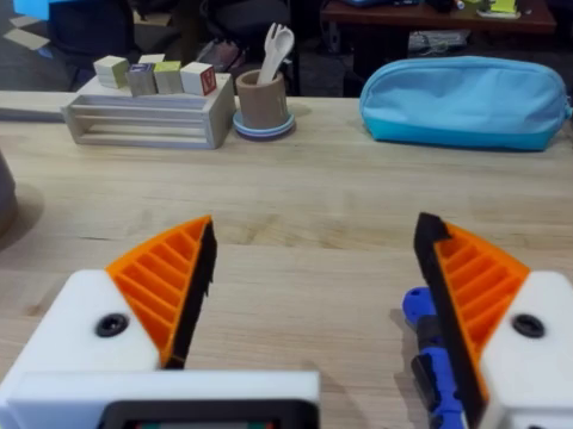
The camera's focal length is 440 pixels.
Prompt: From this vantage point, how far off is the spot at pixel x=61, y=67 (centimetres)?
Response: approx. 313.5 centimetres

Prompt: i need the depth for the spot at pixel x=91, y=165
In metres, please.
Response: approx. 0.527 metres

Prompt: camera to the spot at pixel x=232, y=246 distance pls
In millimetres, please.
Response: approx. 409 millimetres

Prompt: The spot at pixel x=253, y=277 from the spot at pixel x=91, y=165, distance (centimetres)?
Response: approx. 27.4 centimetres

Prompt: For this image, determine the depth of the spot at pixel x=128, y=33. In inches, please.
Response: approx. 75.5 inches

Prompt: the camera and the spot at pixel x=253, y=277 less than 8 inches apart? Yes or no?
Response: no

